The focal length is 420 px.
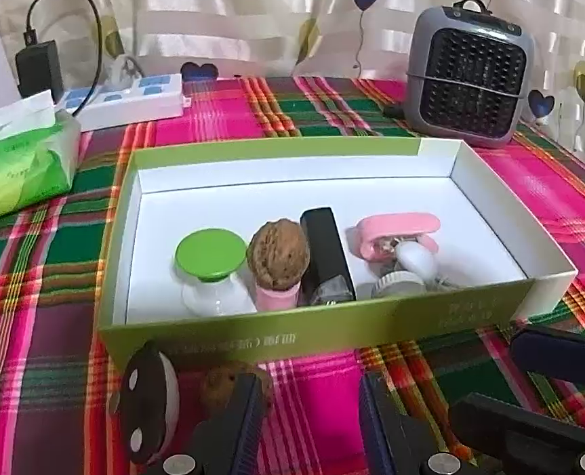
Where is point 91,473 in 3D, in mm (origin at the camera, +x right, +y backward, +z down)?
(-82, -133, 91)

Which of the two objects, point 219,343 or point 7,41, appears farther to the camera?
point 7,41

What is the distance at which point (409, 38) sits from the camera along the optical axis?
497 millimetres

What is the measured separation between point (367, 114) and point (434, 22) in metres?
0.129

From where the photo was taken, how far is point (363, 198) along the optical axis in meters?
0.288

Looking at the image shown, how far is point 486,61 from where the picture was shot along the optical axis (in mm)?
332

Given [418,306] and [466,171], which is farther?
[466,171]

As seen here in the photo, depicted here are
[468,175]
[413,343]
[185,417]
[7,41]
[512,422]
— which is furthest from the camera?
[7,41]

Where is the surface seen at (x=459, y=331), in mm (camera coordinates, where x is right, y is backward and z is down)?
(87, -200, 48)

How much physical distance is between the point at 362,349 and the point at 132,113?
12.70 inches

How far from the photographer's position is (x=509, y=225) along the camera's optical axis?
25.2cm

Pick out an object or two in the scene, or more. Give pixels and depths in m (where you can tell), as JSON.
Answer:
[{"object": "white power strip", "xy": [127, 99], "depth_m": 0.374}, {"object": "small grey heater", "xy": [470, 86], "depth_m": 0.347}, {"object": "pink clip", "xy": [398, 228], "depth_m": 0.228}, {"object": "green-capped white knob", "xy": [210, 262], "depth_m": 0.187}, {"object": "brown walnut", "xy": [224, 387]}, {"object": "brown-and-white mushroom-shaped toy", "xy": [149, 404], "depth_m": 0.136}]

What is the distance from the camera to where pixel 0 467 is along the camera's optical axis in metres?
0.126

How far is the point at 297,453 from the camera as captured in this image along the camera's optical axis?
14.8cm

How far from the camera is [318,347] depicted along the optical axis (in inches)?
7.13

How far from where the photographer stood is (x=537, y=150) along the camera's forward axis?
0.414 metres

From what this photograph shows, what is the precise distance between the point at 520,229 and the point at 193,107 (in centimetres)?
33.6

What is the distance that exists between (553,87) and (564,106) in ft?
0.177
